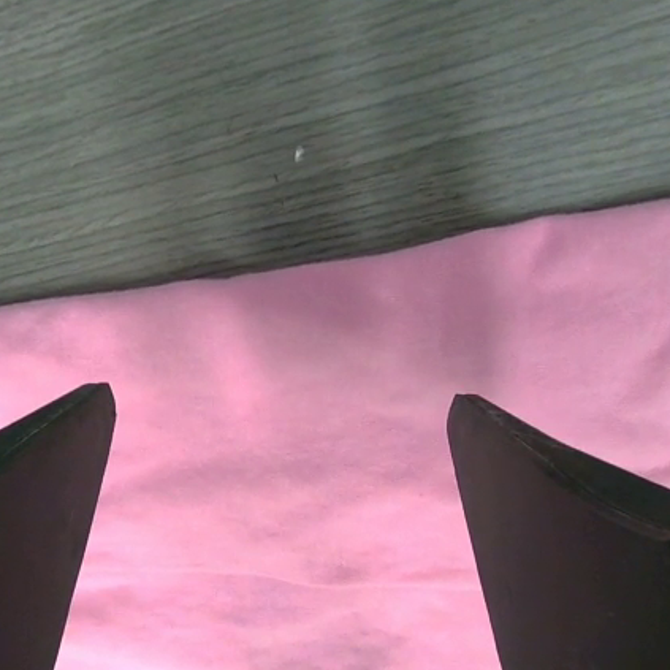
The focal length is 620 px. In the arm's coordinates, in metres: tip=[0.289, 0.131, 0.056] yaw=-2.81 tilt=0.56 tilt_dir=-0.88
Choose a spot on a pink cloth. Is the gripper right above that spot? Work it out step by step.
Pink cloth: pixel (281, 561)
Where the gripper would land: (310, 342)
Offset right in the picture ≈ -0.009 m
Offset up in the picture ≈ -0.085 m
Picture right, in the arm's axes = (cos(yaw), sin(yaw)) = (cos(-2.81), sin(-2.81)) = (-0.946, -0.326)
Picture up, in the arm's axes = (-sin(yaw), cos(yaw)) = (0.326, -0.946)
Move = offset right × picture right + offset up × picture up = -0.009 × (-0.946, -0.326) + (-0.085) × (0.326, -0.946) = (-0.019, 0.083) m
Goal = tip + move = (0.289, 0.131) + (-0.019, 0.083) = (0.270, 0.214) m
Distance to move = √((-0.019)² + 0.083²) = 0.085 m
Lined up (within 0.02 m)? 0.085 ≥ 0.02, so no
